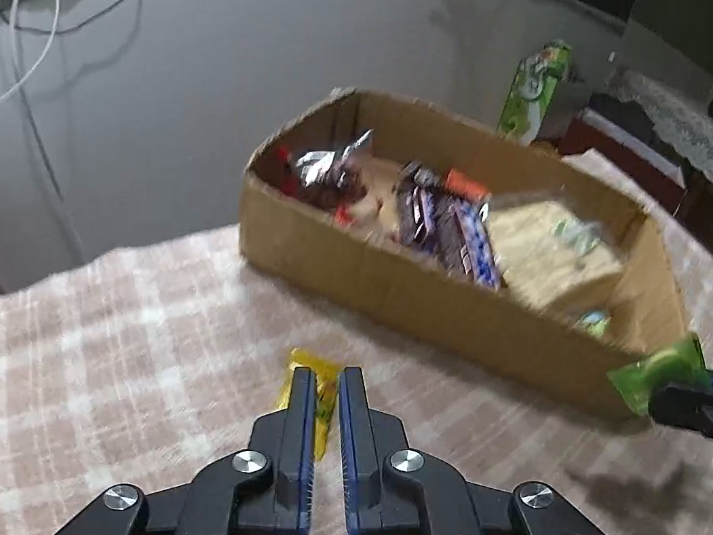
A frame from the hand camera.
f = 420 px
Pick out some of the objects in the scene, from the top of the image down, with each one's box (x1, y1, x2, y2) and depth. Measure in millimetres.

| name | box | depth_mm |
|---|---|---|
| cardboard box | [239, 90, 688, 417] | 192 |
| purple snack bar | [398, 186, 438, 253] | 262 |
| purple snack bar | [437, 196, 474, 279] | 208 |
| purple snack bar | [452, 200, 501, 289] | 202 |

